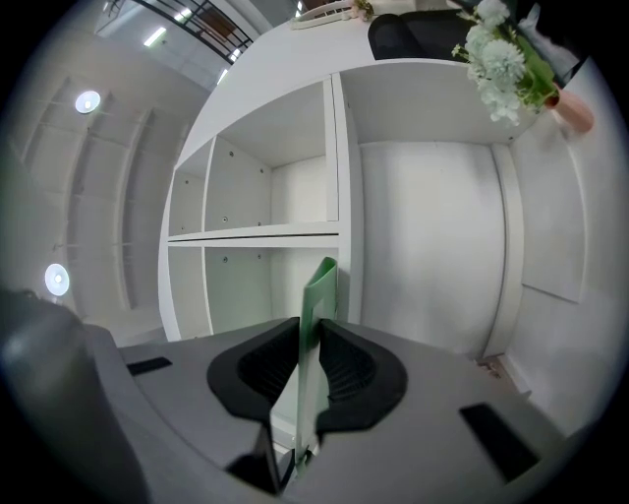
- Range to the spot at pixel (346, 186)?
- Approximately 0.172 metres
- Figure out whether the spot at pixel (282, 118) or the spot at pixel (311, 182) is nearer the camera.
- The spot at pixel (282, 118)
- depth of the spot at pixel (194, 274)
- Approximately 0.519 metres
